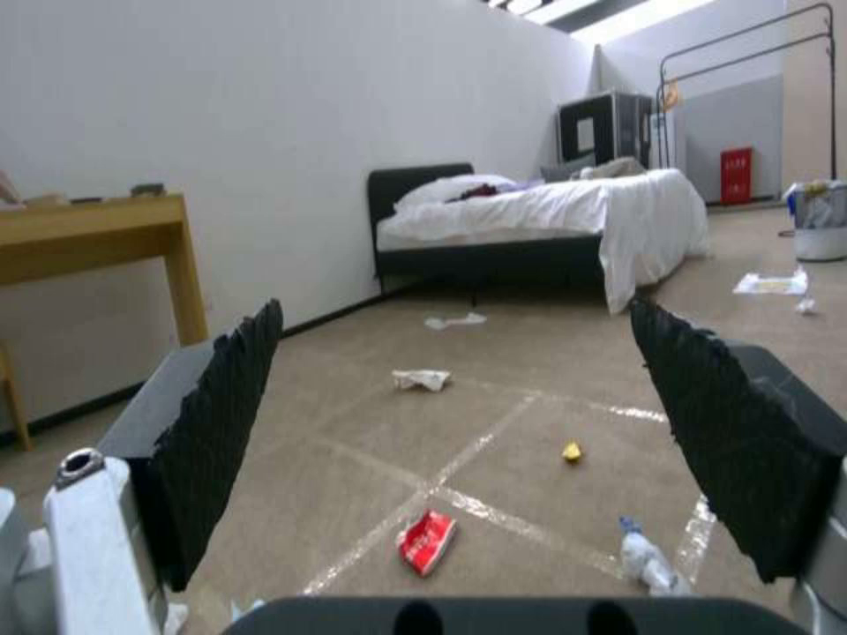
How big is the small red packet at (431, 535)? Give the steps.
Physical span ~ 13.7 cm
Opposite edges: (406, 561), (450, 517)
Span in the image = sqrt((450 - 406)**2 + (561 - 517)**2) = 62 px
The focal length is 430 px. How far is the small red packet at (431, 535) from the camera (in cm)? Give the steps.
Depth = focal length * physical span / span in the image = 430 * 13.7 / 62 = 95.0 cm
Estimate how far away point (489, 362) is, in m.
1.935
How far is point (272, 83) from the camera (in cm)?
289.1
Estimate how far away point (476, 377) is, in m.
1.813
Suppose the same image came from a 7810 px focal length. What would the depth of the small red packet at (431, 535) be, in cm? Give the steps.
Depth = focal length * physical span / span in the image = 7810 * 13.7 / 62 = 1725.8 cm
